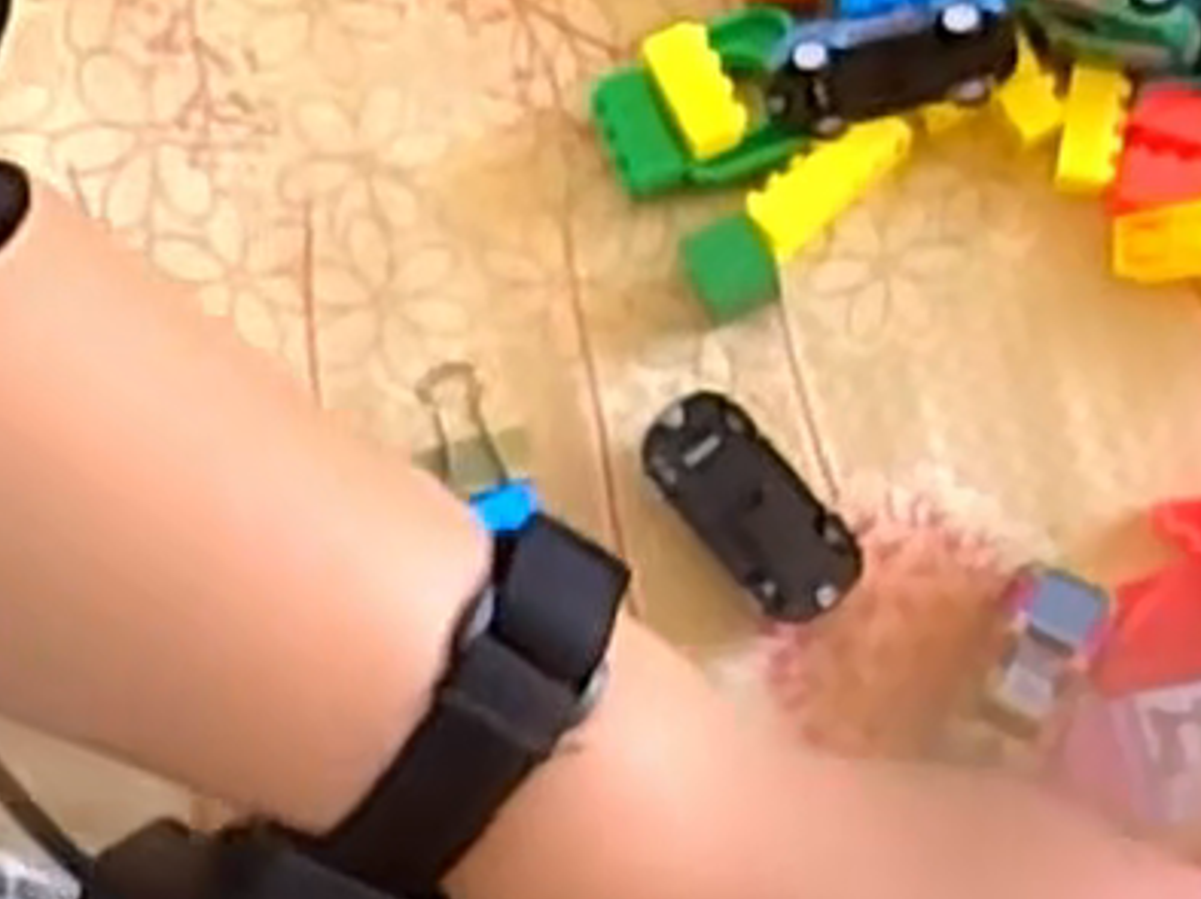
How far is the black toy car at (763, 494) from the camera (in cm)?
58.8
